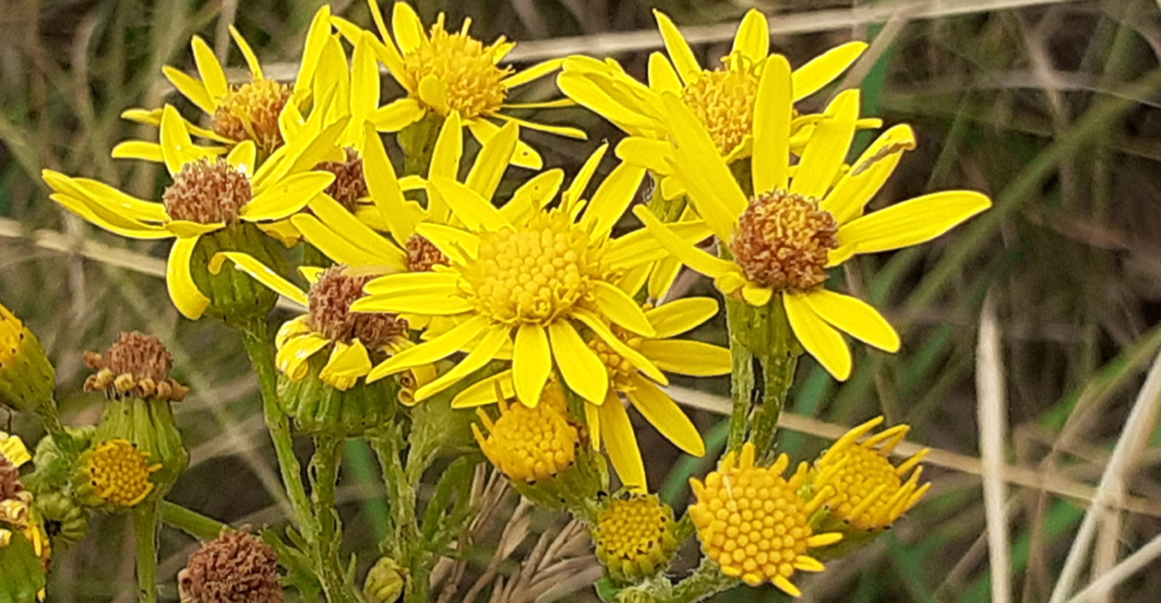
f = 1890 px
(1) What does the yellow flower at x=526, y=286 measure lengthwise? Answer in a sentence.
Solution: It's 2cm long.
(2) how far apart the yellow petal at x=912, y=220 and the green stem at x=279, y=422
Tell me briefly.
Solution: Around 4cm.
(3) Can you tell how far the yellow flower at x=526, y=286 is from the camera? Answer in a sentence.
Solution: The depth is 12cm.
(4) Depth reading at the yellow petal at x=912, y=220? Tell me briefly.
Solution: Approximately 12cm.
